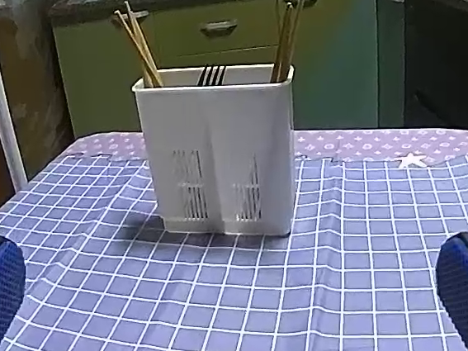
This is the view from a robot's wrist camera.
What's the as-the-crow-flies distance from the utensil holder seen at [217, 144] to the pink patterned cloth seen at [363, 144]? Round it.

A straight line from the utensil holder seen at [217, 144] to the pink patterned cloth seen at [363, 144] would be 28cm long.

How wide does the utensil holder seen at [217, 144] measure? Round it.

The breadth of the utensil holder seen at [217, 144] is about 14cm.

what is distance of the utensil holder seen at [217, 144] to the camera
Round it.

The range from the camera to the utensil holder seen at [217, 144] is 46cm.

